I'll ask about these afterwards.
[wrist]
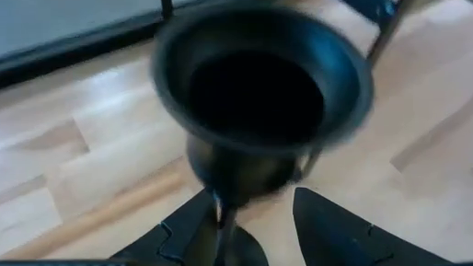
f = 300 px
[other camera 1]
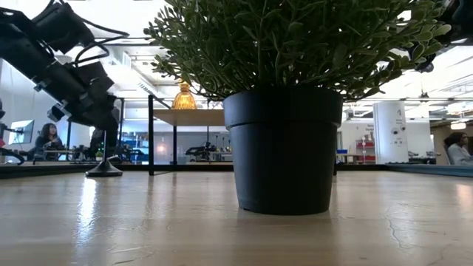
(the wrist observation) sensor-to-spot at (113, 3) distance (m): 0.31
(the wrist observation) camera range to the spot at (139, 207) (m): 0.20
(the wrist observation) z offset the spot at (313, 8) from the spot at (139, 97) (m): 0.09
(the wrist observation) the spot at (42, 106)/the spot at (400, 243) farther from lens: spot at (42, 106)
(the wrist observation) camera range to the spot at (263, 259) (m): 0.18
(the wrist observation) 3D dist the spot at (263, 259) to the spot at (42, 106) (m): 0.21
